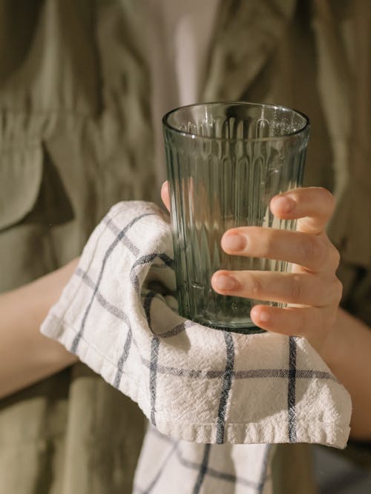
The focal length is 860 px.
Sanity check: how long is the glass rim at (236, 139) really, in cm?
~8.2 centimeters

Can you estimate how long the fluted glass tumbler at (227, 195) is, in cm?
~12.8 centimeters

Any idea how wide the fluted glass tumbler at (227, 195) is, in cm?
~7.4 centimeters

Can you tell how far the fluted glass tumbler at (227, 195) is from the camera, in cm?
~48.2 centimeters

